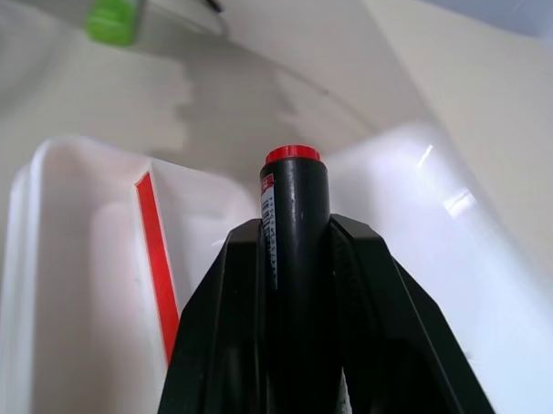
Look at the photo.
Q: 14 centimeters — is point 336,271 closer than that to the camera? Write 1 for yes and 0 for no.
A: 1
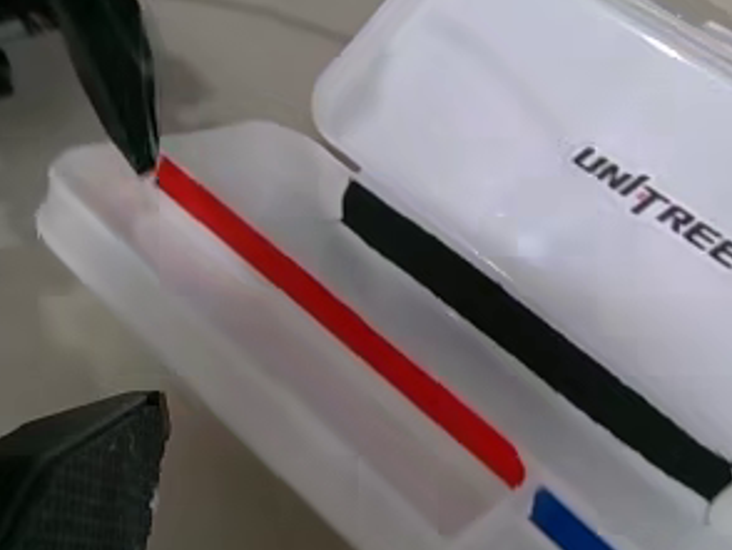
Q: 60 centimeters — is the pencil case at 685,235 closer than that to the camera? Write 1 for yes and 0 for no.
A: 1
